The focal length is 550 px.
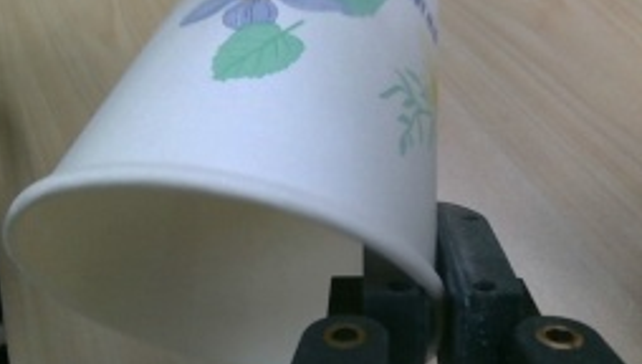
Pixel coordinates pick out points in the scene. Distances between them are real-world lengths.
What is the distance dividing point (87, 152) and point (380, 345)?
0.156 ft

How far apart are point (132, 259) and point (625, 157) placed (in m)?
0.167

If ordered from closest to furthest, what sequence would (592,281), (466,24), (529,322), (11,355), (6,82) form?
(529,322), (592,281), (11,355), (466,24), (6,82)

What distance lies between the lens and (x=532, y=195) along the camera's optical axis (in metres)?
0.188

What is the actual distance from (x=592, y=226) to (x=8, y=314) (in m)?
0.210

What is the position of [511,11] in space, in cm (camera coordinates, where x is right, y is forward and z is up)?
(8.5, 24.3, 7.6)

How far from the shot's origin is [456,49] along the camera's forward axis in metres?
0.237

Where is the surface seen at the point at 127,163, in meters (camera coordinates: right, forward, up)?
(-0.024, 0.073, 0.002)

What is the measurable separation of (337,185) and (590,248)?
0.131 meters

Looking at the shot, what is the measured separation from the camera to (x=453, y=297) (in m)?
0.081

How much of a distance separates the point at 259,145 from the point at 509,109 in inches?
6.40

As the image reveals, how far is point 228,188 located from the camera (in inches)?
2.75

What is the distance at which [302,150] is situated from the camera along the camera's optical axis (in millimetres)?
75

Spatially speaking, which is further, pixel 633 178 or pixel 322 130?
pixel 633 178

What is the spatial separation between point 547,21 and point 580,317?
135 millimetres

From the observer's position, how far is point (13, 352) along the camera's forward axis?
7.83 inches

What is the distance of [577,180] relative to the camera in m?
0.187

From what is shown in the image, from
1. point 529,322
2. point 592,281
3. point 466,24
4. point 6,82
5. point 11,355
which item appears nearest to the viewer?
point 529,322

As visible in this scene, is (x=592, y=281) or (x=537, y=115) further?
(x=537, y=115)

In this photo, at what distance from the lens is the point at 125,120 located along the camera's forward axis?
8.0 centimetres

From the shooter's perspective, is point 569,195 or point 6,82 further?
point 6,82

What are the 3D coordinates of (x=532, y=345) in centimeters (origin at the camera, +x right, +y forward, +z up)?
(2.6, 6.6, -2.0)

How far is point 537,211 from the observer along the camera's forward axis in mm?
184
